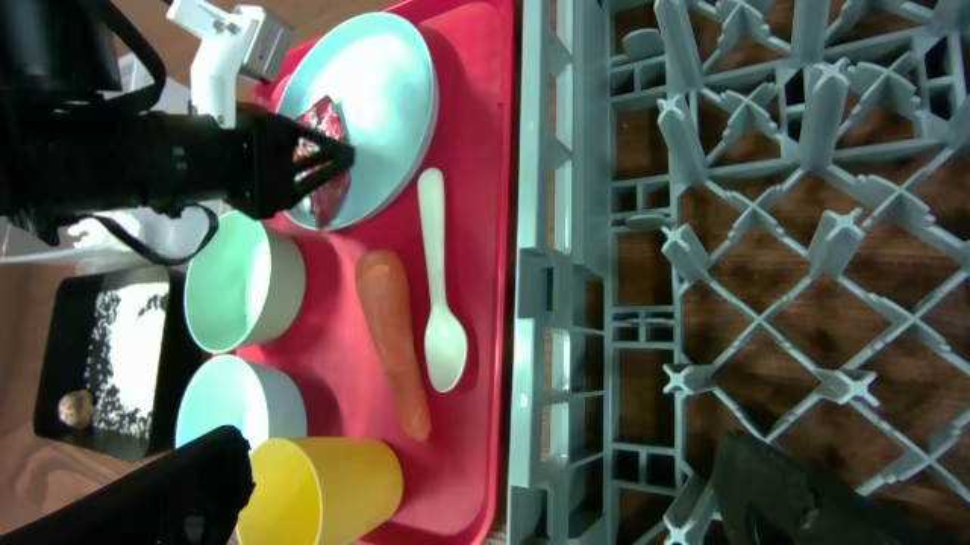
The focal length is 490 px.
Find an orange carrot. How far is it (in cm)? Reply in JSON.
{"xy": [382, 277], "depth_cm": 33.1}
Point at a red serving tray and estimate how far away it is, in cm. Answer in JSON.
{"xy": [325, 353], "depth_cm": 39.0}
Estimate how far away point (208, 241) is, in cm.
40.5
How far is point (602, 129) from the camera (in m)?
0.276
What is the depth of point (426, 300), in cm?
34.3
